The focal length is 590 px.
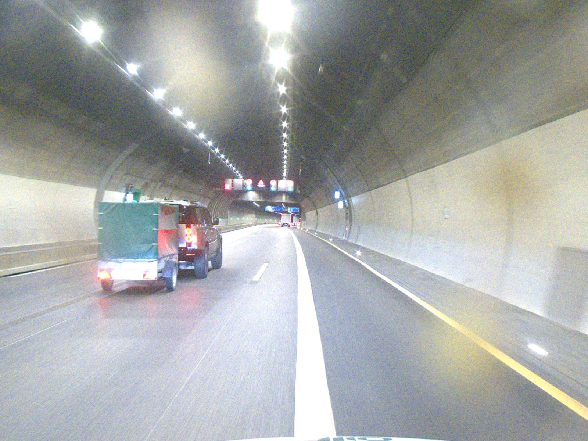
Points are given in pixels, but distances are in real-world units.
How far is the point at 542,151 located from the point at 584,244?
6.24 ft

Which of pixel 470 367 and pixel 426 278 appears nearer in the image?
pixel 470 367

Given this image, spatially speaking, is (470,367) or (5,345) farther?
(5,345)

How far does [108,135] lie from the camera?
33.2 meters

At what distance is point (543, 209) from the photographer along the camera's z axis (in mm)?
10158

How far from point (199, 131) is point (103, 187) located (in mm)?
8858

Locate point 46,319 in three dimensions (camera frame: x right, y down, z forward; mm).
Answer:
(-3664, 1400, 8924)

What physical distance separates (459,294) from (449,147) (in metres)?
4.23

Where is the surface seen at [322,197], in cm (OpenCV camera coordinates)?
(320, -248, 6613)

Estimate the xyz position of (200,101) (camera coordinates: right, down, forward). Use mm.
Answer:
(-5455, -6597, 34846)

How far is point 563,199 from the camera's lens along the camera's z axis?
9.32 m

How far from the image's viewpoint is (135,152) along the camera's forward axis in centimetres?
3991

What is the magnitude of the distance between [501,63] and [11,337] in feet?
27.7

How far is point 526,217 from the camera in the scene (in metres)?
10.9

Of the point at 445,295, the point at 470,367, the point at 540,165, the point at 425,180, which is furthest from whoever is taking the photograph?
the point at 425,180

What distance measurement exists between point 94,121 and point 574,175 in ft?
84.6

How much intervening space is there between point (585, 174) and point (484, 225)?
196 inches

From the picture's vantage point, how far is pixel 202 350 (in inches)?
271

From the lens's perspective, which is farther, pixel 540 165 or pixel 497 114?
pixel 497 114

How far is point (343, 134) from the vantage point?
2860cm

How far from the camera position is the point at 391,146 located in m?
21.7

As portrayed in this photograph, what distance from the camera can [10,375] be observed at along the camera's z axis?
19.1ft

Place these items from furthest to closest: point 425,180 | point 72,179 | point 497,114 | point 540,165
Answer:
1. point 72,179
2. point 425,180
3. point 497,114
4. point 540,165
